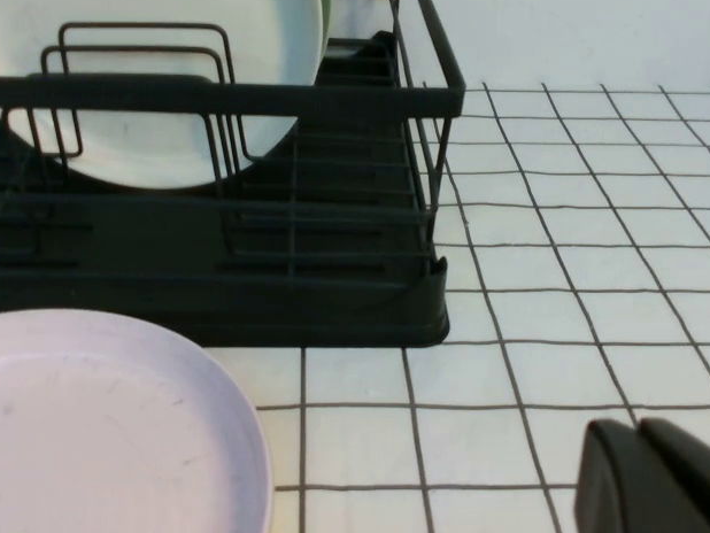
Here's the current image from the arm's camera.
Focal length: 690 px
Prompt: Next, the distance between the plate at (105, 427) and point (423, 419). (in inches)
Response: 5.2 in.

Prompt: Depth reading at the plate at (105, 427) (inches)?
Response: 11.1 in.

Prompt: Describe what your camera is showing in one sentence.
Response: A black wire rack holding a white dish stands on a white surface with a dark grid pattern, with a pale round plate in front of it and part of a dark gripper at the lower right.

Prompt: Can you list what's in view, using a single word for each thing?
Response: Rack, plates, surface, gripper.

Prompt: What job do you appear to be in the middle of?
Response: I seem to be handling dishes around a drying rack, perhaps putting one in or taking one out.

